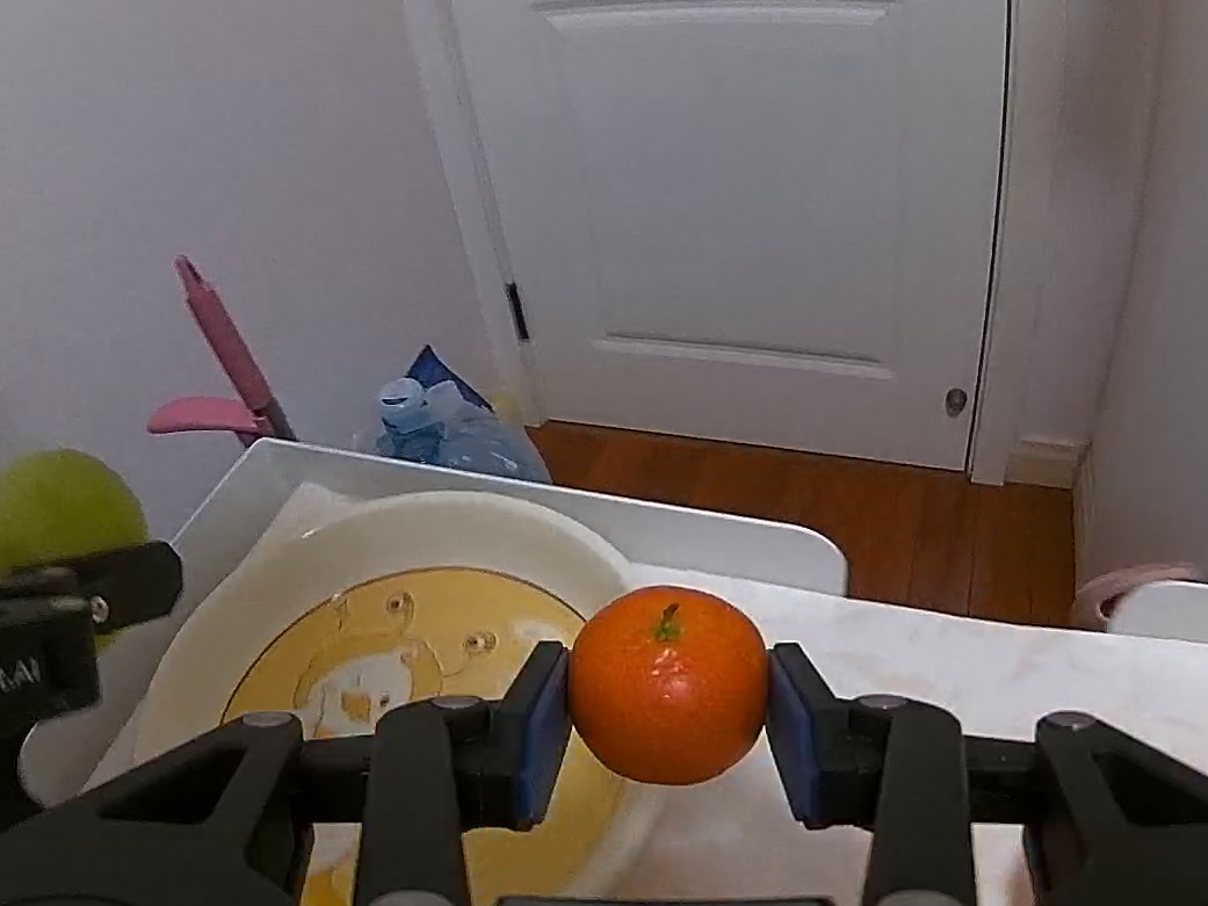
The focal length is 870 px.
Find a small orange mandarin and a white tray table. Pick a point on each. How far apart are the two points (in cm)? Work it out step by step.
Small orange mandarin: pixel (668, 685), depth ≈ 12.4 cm
White tray table: pixel (535, 499), depth ≈ 33.4 cm
Gap in the image plane ≈ 5.4 cm
Depth gap = 33.4 - 12.4 = 21.0 cm
Total distance = √(gap in the image plane² + depth gap²) = √(5.4² + 21.0²) = 21.7 cm
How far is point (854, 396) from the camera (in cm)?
135.2
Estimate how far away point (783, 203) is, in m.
1.152
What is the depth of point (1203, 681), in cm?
26.8
